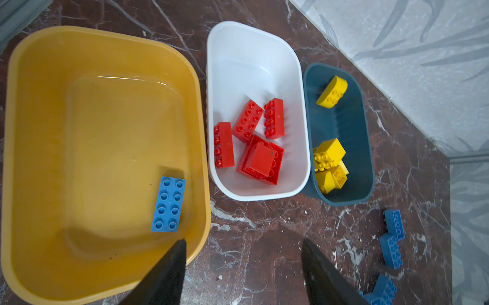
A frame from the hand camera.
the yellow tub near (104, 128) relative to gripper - Left: 7.0 in; up: 0.5 in; forward: 5.9 in.
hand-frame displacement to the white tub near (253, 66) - Right: 1.0 in; up: 3.1 in; forward: 11.9 in.
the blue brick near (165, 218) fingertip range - 6.4 in.
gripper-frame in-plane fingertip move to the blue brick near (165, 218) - Left: 3.8 in; down: 3.2 in.
